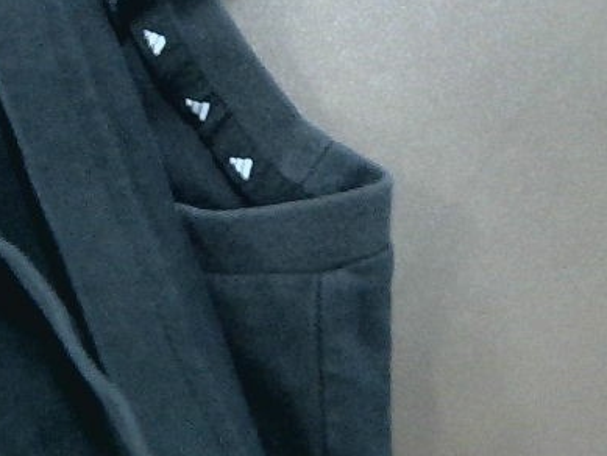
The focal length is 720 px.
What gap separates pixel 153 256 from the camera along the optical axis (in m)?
0.151

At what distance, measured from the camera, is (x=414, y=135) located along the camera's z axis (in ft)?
0.589

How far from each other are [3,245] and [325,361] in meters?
0.075

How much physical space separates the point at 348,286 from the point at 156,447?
52 mm

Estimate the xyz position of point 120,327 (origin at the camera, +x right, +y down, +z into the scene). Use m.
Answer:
(-0.037, 0.020, 0.145)

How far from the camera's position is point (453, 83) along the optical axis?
18.2 centimetres

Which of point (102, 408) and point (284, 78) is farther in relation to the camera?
point (284, 78)

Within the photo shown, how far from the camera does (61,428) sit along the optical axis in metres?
0.158

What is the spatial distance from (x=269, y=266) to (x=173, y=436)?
4.2 cm

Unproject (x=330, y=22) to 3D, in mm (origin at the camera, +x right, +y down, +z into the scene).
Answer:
(7, -53, 185)

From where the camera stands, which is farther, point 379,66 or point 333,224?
point 379,66

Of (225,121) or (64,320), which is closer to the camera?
(64,320)

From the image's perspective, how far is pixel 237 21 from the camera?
185 mm

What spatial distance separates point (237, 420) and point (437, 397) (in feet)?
0.157

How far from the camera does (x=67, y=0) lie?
0.166 metres

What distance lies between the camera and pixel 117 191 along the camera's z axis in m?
0.152

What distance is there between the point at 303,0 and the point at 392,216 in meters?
0.061

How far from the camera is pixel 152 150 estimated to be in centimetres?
16.4

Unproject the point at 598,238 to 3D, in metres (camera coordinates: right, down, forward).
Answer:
(0.068, 0.002, 0.175)

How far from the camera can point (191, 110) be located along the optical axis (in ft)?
0.581

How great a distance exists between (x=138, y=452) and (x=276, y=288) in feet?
0.147
